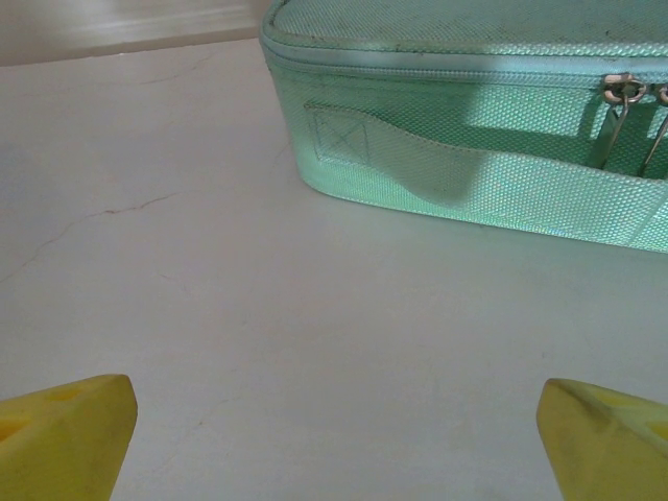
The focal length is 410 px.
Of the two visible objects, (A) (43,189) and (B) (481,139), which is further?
(A) (43,189)

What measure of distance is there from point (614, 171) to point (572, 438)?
11.4 cm

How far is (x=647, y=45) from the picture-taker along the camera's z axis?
12.1 cm

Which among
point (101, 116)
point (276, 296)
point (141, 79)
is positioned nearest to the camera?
point (276, 296)

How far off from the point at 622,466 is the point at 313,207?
0.185 meters

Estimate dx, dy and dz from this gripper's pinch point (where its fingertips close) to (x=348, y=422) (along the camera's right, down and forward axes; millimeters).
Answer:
(5, 32, 62)

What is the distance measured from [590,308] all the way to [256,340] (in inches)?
5.59

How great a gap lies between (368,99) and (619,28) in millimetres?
87

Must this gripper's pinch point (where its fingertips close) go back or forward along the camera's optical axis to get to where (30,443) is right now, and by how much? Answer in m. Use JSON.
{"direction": "back", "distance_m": 0.030}

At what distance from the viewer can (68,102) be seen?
0.383 meters

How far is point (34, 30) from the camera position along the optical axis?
468mm

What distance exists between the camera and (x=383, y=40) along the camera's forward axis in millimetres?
155

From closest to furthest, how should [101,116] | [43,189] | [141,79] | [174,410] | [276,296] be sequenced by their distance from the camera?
[174,410]
[276,296]
[43,189]
[101,116]
[141,79]

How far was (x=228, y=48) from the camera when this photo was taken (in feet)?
1.287

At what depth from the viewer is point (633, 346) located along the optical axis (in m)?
0.154

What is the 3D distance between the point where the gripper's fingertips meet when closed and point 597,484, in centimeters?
5.2

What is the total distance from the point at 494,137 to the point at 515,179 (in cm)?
1.9

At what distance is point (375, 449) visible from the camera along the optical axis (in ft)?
0.486

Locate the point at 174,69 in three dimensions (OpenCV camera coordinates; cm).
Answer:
(-14.8, -17.1, 38.4)

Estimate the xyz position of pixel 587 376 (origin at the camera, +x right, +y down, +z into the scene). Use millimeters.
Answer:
(95, 47, 150)

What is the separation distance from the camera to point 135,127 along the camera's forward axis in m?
0.329

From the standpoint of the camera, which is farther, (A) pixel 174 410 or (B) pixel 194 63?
(B) pixel 194 63

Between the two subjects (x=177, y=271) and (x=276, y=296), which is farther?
(x=177, y=271)

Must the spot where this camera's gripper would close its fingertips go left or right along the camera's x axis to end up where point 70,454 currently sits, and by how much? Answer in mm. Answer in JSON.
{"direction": "left", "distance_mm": 49}

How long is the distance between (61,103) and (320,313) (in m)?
0.360

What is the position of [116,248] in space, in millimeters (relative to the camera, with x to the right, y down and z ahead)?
(-127, -1, 241)

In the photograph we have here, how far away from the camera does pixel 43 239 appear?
25.9cm
